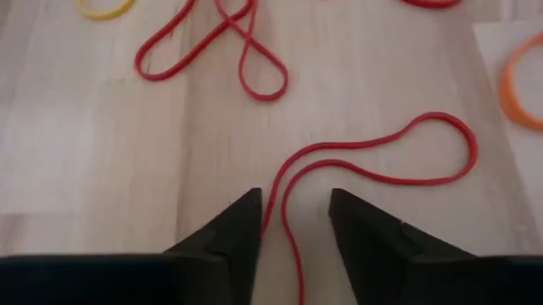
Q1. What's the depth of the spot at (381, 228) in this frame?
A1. About 2.8 in.

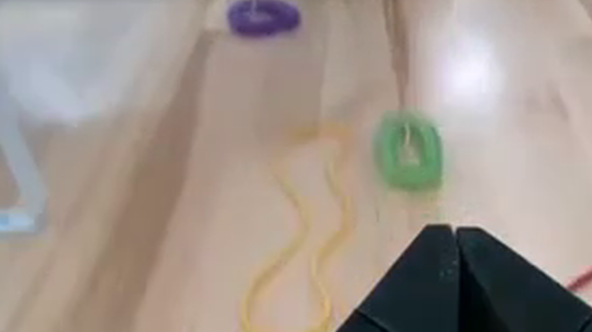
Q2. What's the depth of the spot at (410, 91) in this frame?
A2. About 16.1 in.

